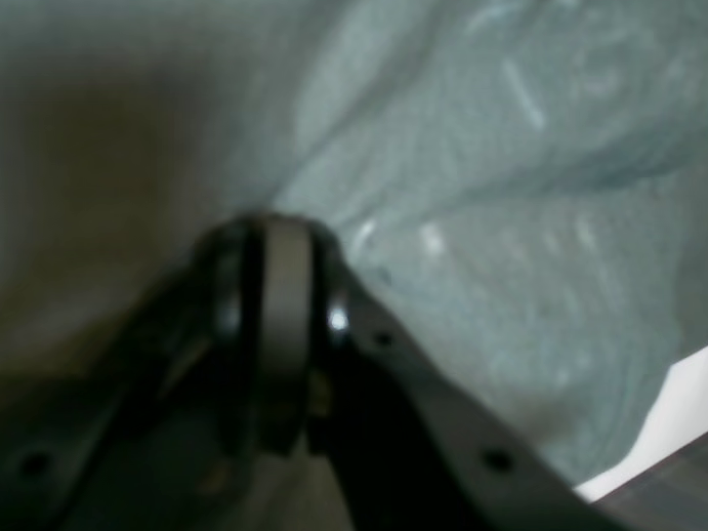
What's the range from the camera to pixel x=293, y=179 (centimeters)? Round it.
~12 centimeters

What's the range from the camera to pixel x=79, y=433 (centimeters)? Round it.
~6 centimeters

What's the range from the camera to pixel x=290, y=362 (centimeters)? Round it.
~9 centimeters

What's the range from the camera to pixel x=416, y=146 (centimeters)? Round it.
~13 centimeters

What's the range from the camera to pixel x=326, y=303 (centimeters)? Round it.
~9 centimeters

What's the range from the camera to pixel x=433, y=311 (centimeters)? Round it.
~14 centimeters

